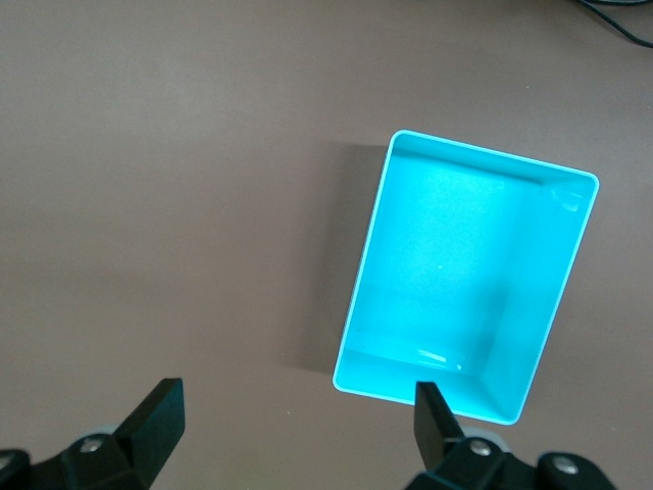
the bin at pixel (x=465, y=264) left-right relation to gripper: right
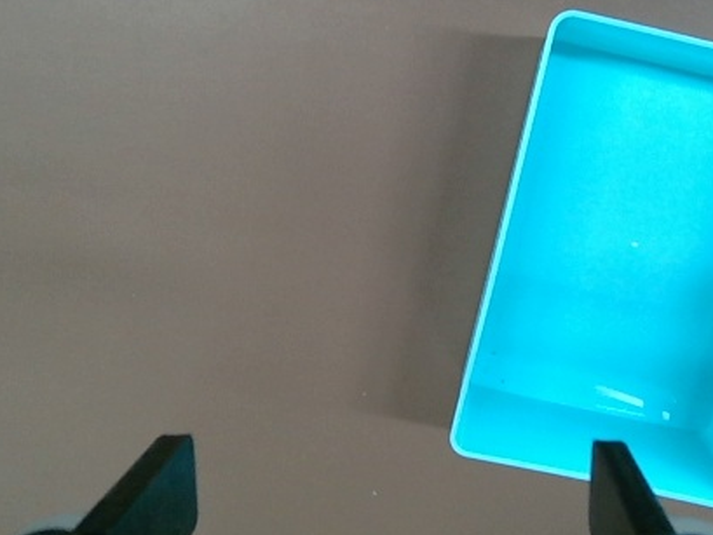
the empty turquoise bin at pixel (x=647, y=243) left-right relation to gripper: right
